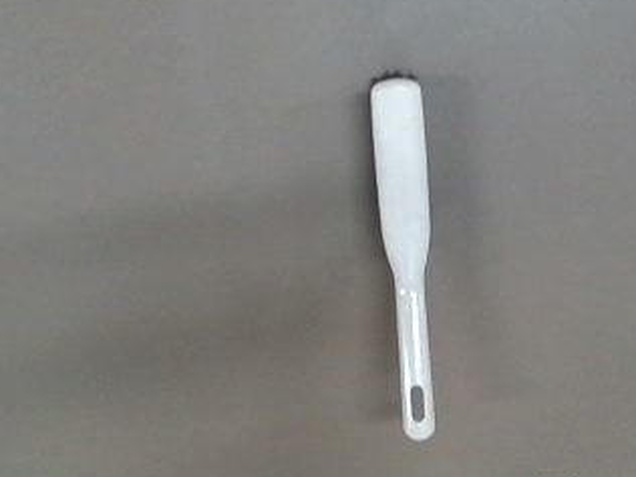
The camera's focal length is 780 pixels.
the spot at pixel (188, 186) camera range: 25.8 inches
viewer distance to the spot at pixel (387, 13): 24.0 inches
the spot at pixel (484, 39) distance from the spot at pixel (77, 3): 12.8 inches
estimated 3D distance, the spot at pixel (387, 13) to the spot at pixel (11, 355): 17.4 inches
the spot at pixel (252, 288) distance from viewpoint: 26.5 inches
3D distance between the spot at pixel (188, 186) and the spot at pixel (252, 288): 4.0 inches
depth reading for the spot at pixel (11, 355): 27.7 inches
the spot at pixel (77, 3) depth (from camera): 24.7 inches
